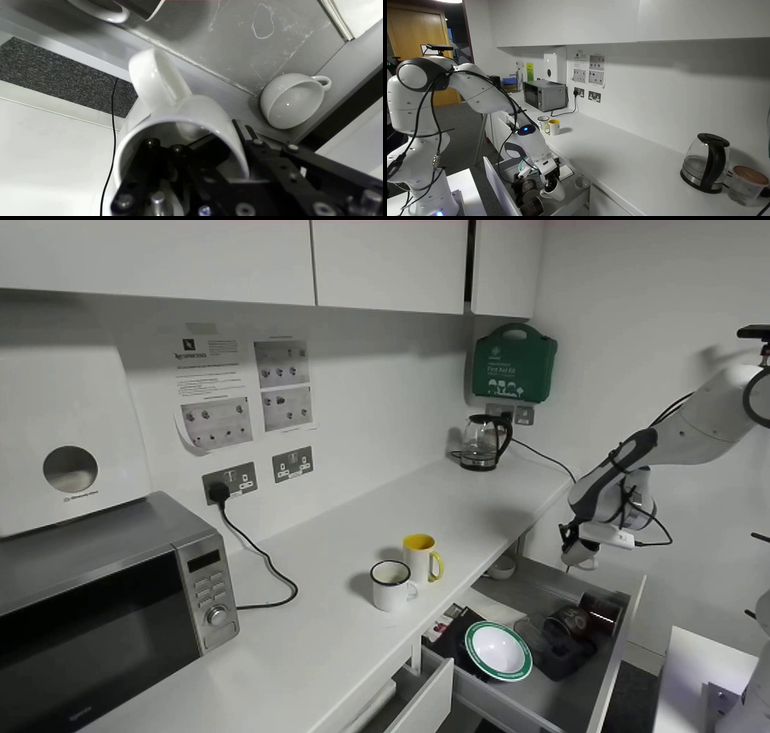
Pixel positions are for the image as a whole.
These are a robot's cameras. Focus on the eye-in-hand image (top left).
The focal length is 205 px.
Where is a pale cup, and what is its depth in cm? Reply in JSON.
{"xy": [293, 101], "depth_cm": 36.6}
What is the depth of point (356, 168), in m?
0.205
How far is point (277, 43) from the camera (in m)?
0.318
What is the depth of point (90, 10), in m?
0.223
